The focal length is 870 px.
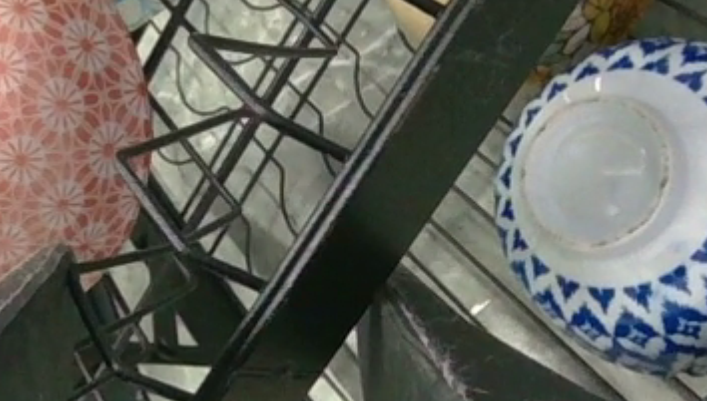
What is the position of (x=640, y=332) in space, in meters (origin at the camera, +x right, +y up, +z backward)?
(0.087, -0.040, -0.279)

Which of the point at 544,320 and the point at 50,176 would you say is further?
the point at 544,320

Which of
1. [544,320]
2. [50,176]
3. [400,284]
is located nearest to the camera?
[400,284]

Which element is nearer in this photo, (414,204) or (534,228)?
(414,204)

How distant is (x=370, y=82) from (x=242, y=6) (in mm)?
114

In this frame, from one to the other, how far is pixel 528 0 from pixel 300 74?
36.9 cm

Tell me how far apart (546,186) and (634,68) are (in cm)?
4.6

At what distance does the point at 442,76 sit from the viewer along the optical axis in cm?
11.8

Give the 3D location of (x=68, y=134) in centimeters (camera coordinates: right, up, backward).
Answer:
(-7.0, 1.6, -20.6)

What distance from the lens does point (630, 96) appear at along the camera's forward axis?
0.279 m

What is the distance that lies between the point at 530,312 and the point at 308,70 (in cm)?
18.6

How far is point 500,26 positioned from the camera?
11.8 centimetres

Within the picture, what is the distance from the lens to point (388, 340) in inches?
4.24

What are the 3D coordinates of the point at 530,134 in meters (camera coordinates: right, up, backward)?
(0.057, 0.022, -0.293)

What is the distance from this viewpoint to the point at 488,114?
0.403 ft

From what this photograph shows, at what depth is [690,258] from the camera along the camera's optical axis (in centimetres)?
26.4

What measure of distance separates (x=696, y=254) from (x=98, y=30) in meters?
0.180

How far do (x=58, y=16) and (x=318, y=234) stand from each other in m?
0.114

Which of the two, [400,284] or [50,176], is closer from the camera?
[400,284]

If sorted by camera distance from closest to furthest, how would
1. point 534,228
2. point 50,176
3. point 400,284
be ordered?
1. point 400,284
2. point 50,176
3. point 534,228

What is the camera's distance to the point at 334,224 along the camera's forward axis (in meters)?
0.124

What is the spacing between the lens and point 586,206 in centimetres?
28.1

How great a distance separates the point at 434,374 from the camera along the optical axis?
3.56 inches
